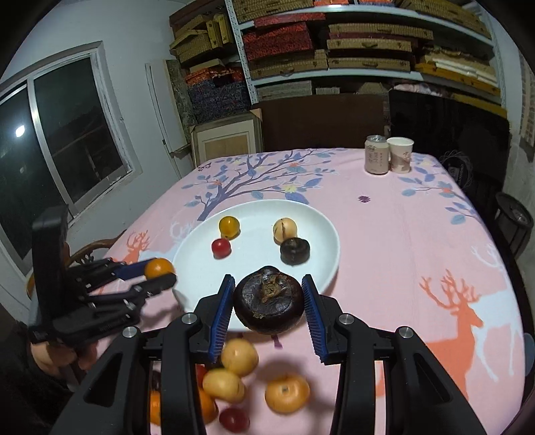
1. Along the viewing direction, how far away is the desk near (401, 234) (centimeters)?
Around 29.6 centimeters.
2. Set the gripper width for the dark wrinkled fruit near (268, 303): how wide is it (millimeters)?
39 millimeters
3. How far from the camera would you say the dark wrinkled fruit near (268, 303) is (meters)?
Close to 0.101 meters.
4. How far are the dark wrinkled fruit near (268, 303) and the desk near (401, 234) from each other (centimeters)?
They're about 29.8 centimeters apart.
